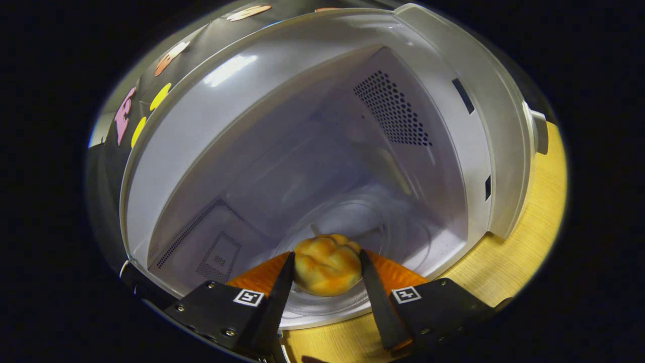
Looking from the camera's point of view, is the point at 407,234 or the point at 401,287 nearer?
the point at 401,287

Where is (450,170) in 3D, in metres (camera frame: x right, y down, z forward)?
(0.079, -0.013, 0.084)

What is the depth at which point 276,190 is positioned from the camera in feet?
0.93

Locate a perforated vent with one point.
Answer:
[393, 111]

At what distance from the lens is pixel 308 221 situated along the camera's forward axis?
29.1cm

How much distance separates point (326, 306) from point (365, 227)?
0.12 metres

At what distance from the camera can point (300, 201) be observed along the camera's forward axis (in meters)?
0.30

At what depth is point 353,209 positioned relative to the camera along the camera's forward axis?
0.25 m

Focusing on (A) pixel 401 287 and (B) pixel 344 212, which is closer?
(A) pixel 401 287

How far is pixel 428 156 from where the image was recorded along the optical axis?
0.10 metres

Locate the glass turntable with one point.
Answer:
(373,217)

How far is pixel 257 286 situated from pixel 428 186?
154mm

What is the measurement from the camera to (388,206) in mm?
208

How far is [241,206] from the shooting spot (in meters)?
0.27

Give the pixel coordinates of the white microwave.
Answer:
(282, 91)

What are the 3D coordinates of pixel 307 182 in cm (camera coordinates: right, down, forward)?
(-3.5, -1.1, 29.3)

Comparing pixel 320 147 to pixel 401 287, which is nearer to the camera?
pixel 401 287

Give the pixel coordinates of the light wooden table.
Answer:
(534, 222)

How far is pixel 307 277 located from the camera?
11.0 cm

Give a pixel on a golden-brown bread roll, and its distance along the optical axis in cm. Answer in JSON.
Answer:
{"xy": [327, 267], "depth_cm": 11.2}

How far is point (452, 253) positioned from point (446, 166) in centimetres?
9.7
